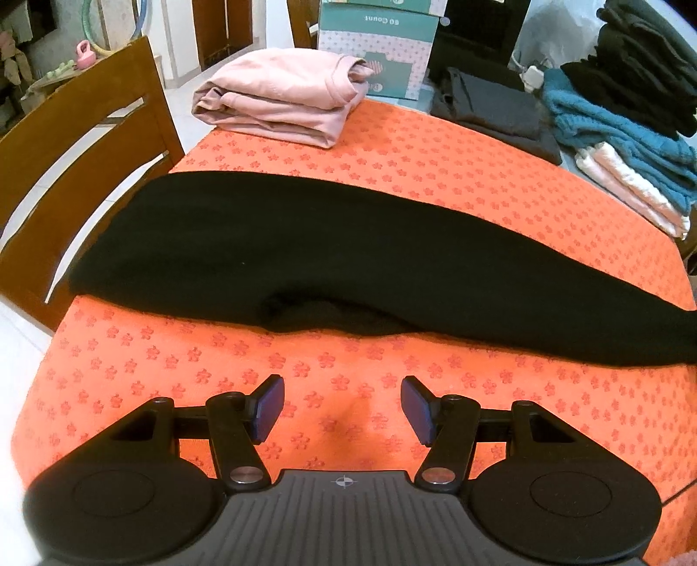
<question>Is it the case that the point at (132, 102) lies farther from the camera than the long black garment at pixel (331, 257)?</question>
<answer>Yes</answer>
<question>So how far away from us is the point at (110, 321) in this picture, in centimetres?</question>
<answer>Roughly 21.5 cm.</answer>
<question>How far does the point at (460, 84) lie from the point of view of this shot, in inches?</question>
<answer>About 15.7 in from the camera.</answer>
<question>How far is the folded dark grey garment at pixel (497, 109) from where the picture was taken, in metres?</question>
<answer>It's about 0.383 m away.</answer>
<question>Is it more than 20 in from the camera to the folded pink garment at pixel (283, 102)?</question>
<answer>No</answer>
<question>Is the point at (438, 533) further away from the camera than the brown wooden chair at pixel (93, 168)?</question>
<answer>No</answer>
